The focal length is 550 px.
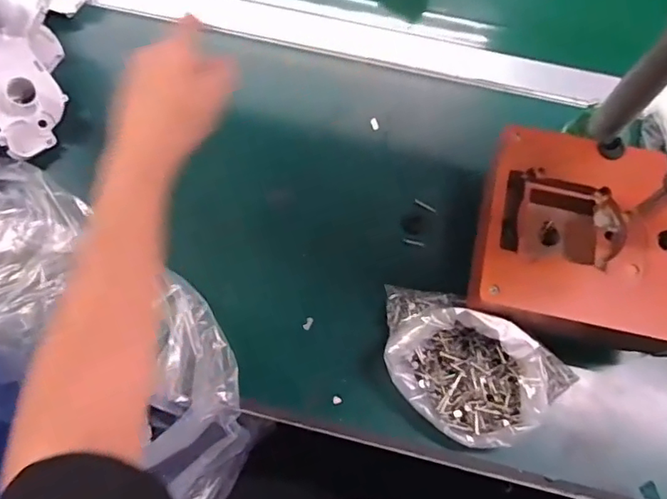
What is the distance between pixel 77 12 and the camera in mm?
551

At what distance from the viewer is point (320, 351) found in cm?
45.3

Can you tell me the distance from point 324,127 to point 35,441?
347 mm

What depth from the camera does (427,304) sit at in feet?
1.414

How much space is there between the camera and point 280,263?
1.539 feet

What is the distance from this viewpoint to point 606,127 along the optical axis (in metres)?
0.447

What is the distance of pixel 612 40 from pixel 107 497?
960mm

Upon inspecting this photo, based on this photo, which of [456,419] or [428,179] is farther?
[428,179]

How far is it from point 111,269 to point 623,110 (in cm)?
38.9

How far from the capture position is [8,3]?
501 mm

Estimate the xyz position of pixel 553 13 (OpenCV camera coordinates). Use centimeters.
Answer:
(36.2, -38.9, 94.2)

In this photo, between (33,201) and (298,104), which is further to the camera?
(298,104)

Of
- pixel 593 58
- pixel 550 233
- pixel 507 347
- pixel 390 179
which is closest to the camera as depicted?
pixel 507 347

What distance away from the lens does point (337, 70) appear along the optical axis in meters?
0.560

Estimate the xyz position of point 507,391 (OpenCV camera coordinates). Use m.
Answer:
(0.131, 0.108, 0.415)

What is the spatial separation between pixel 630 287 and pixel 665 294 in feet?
0.078

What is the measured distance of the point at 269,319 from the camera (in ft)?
1.508

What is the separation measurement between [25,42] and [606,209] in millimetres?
512

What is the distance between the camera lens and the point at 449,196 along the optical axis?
0.493 m

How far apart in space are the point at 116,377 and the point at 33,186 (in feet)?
0.679

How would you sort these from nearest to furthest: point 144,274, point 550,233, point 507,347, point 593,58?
1. point 144,274
2. point 507,347
3. point 550,233
4. point 593,58

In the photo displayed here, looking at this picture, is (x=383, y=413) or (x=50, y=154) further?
(x=50, y=154)

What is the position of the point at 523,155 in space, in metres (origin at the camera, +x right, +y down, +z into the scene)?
(0.147, -0.072, 0.436)
